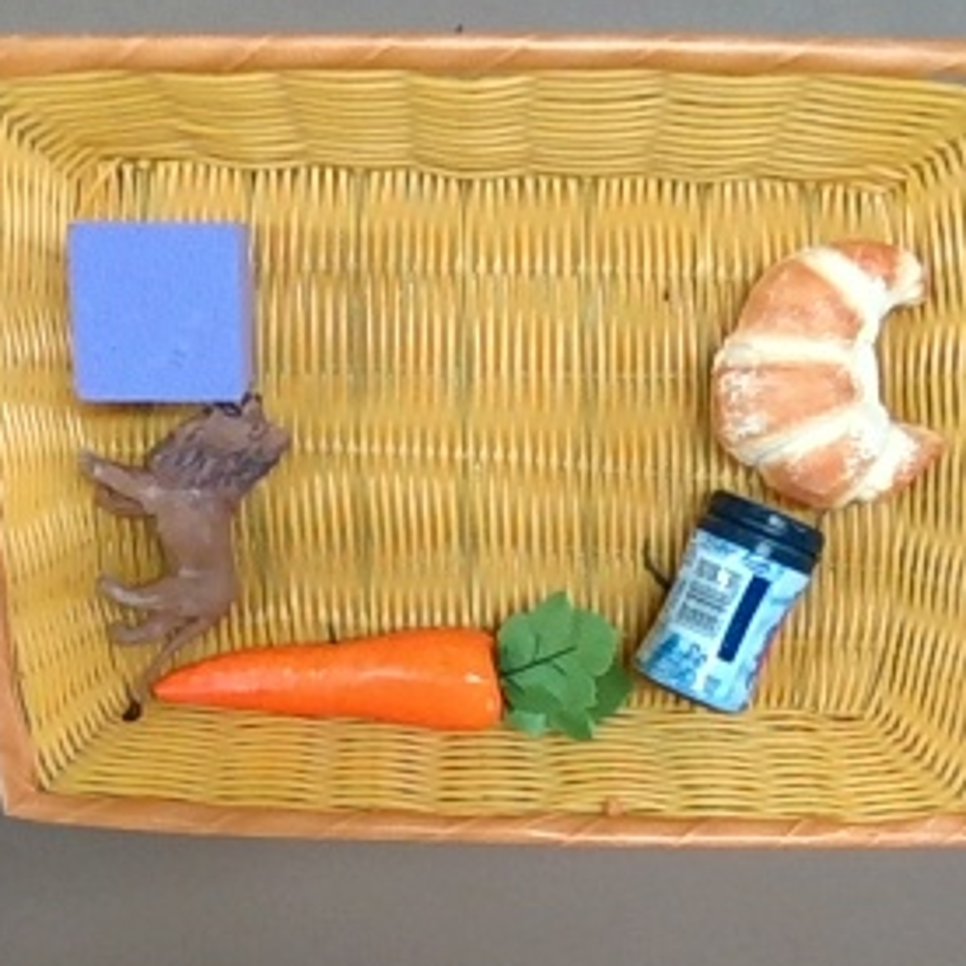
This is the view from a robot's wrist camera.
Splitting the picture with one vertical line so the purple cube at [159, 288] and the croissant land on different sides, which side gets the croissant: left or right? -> right
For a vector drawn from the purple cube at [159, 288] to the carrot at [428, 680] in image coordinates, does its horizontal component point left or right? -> right
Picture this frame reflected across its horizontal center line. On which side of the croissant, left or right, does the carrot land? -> left
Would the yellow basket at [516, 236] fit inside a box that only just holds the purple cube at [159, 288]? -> no
